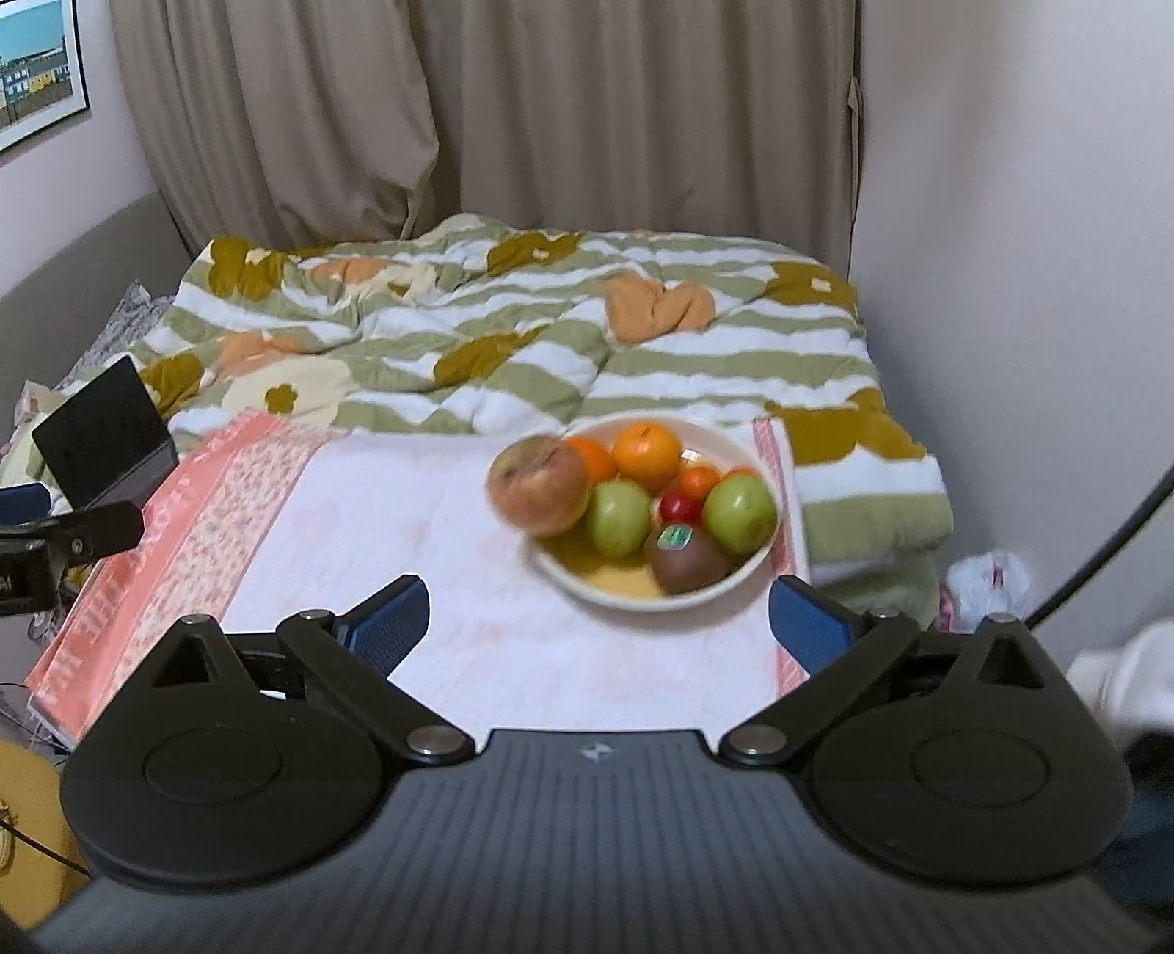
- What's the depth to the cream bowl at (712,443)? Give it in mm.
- 472 mm.
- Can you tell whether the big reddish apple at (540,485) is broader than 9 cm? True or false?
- False.
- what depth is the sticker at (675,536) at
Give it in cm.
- 37.2 cm.
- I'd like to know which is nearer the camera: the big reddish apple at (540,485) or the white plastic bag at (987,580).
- The big reddish apple.
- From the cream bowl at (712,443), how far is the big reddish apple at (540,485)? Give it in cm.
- 18.6 cm.
